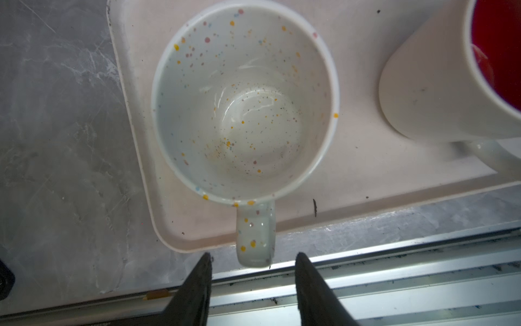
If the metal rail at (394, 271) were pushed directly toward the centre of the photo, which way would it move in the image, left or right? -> left
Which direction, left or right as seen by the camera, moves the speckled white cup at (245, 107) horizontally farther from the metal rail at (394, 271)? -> left
